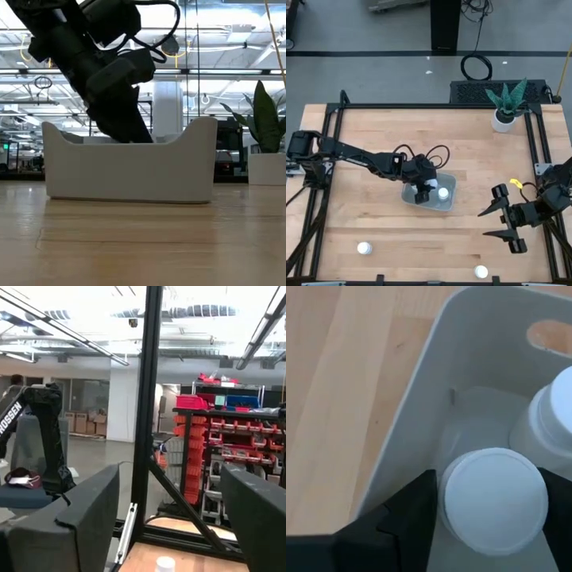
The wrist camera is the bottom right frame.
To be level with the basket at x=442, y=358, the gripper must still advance four centimetres.
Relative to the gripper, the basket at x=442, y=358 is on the left.
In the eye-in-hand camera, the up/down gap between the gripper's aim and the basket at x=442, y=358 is five centimetres up.
